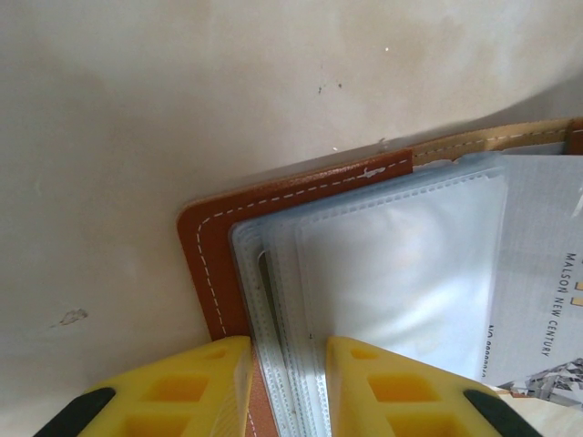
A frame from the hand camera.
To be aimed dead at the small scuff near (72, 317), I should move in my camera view up.
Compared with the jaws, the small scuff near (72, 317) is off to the left.
